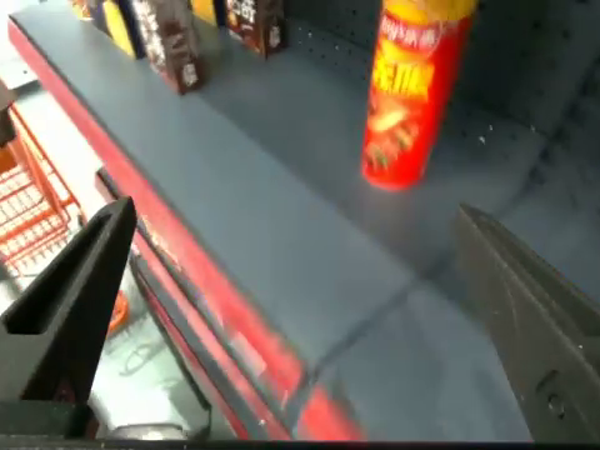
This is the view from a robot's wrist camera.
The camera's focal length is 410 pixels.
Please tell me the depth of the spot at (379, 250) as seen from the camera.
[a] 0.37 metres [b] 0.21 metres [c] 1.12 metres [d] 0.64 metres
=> a
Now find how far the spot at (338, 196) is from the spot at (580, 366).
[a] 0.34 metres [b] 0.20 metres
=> a
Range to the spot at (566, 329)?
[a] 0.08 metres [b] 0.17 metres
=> a
